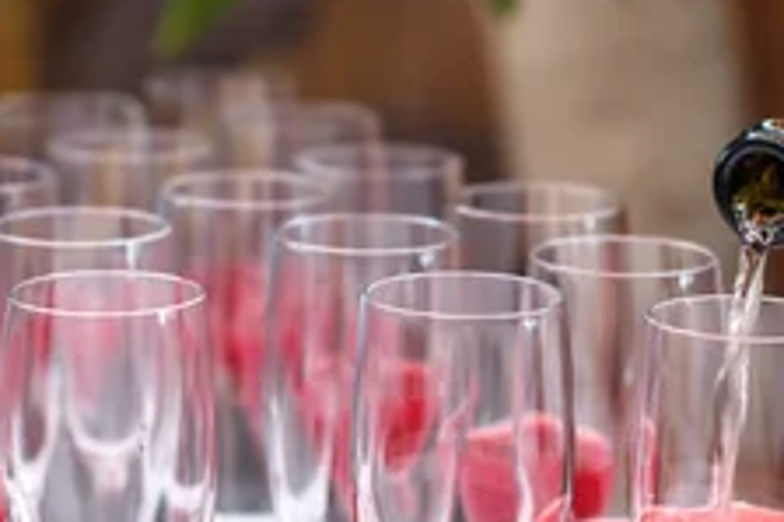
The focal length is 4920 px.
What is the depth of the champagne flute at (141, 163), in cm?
144.0
